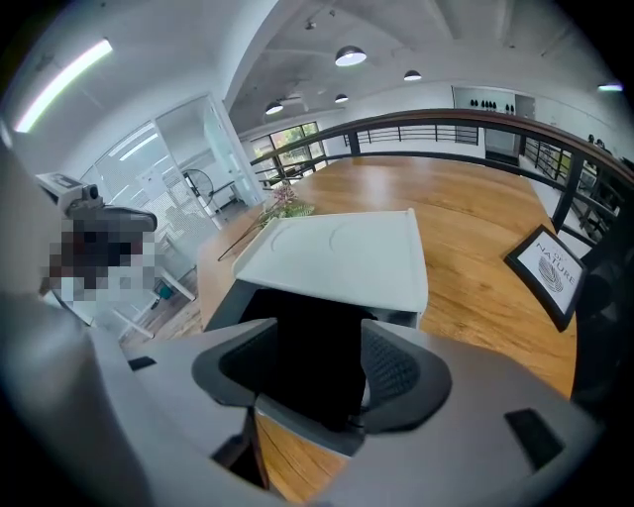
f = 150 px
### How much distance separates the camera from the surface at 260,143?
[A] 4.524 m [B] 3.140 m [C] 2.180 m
[A]

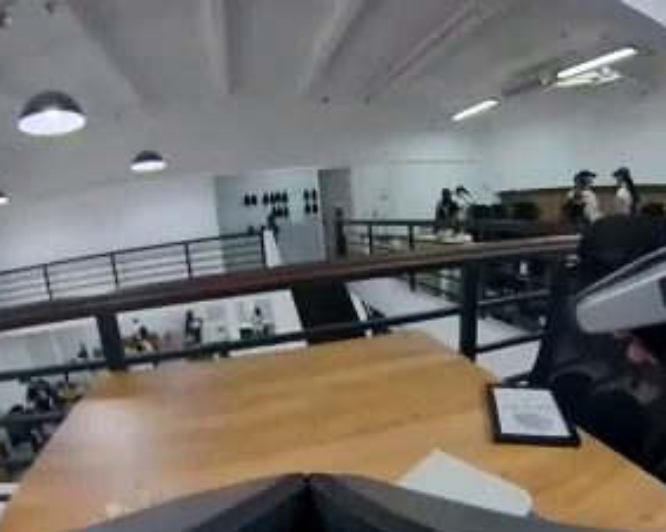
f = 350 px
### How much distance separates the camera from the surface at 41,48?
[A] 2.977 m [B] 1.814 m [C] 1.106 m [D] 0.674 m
[A]

